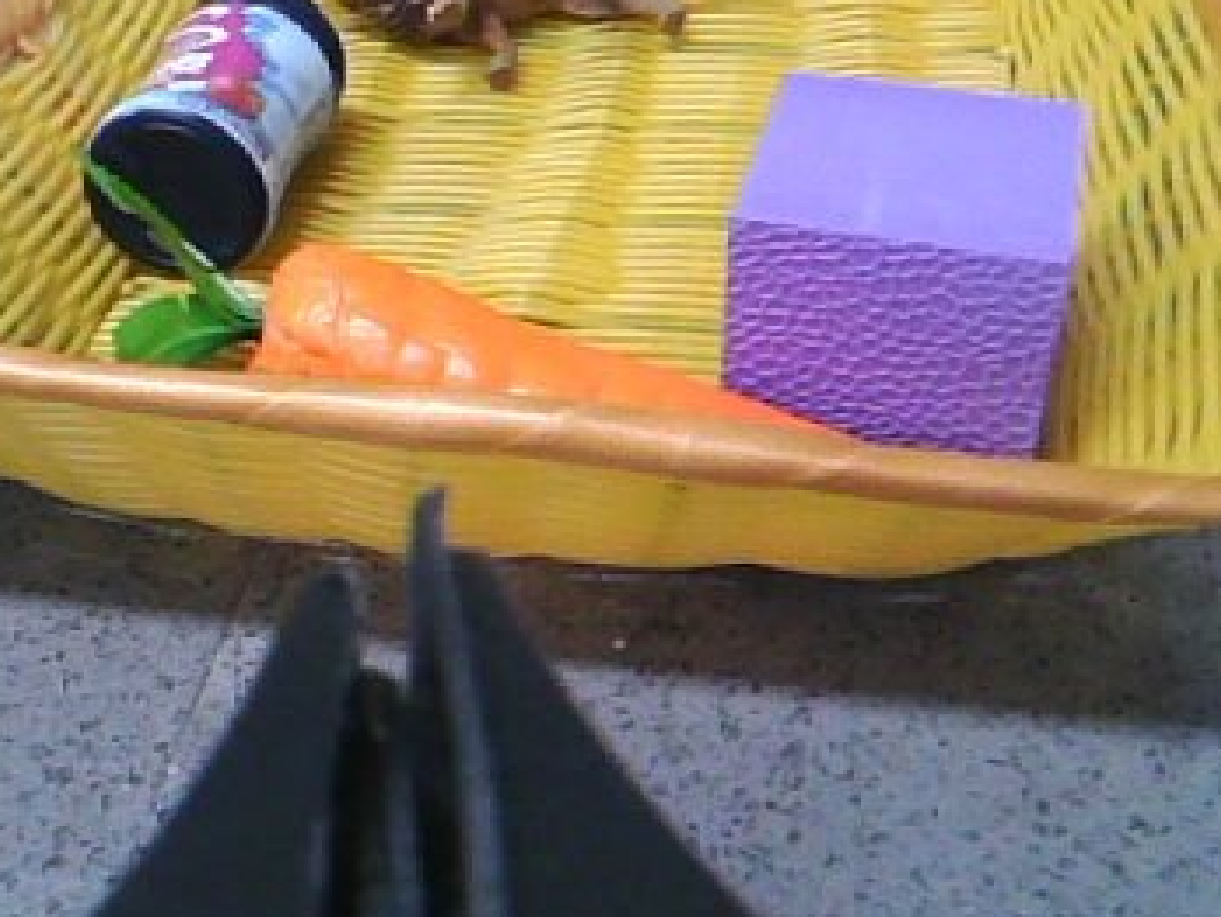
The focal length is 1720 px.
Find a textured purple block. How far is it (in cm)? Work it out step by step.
Position in the image: (904, 229)
Endpoints: (730, 243), (1068, 282)
Size in the image = sqrt((1068 - 730)^2 + (282 - 243)^2) = 340 px
True size ≈ 5.9 cm
Distance from the camera = focal length * true size / size in the image = 1720 * 5.9 / 340 = 29.8 cm
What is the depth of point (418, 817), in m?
0.096
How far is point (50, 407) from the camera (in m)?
0.303
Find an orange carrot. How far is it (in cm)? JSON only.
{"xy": [351, 316], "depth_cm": 34.3}
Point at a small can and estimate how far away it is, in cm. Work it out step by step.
Position in the image: (232, 106)
Endpoints: (162, 50), (299, 158)
Size in the image = sqrt((299 - 162)^2 + (158 - 50)^2) = 174 px
True size ≈ 4.5 cm
Distance from the camera = focal length * true size / size in the image = 1720 * 4.5 / 174 = 44.5 cm
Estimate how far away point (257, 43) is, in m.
0.432
